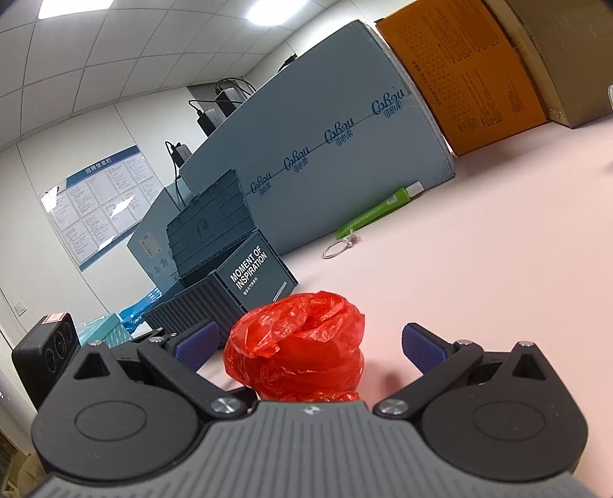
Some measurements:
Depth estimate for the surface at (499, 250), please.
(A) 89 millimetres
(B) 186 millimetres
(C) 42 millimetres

B

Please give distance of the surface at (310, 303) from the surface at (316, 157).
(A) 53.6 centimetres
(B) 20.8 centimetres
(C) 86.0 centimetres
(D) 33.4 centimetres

D

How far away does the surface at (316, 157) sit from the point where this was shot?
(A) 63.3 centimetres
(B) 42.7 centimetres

B

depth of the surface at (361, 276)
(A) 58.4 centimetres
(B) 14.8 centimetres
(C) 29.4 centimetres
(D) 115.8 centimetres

C

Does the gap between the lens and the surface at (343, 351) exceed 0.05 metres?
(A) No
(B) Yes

B

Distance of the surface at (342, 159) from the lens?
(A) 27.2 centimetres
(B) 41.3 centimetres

B

